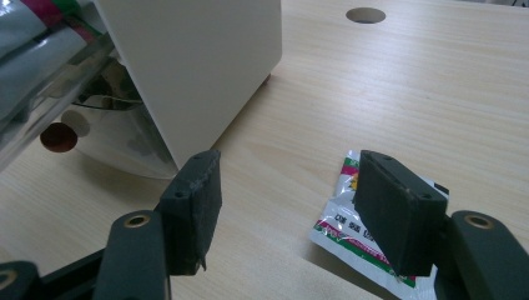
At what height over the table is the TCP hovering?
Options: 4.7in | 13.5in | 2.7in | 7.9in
2.7in
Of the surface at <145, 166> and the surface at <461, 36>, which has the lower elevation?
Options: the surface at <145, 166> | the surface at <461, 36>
the surface at <461, 36>
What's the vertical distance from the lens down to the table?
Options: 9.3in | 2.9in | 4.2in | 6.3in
6.3in
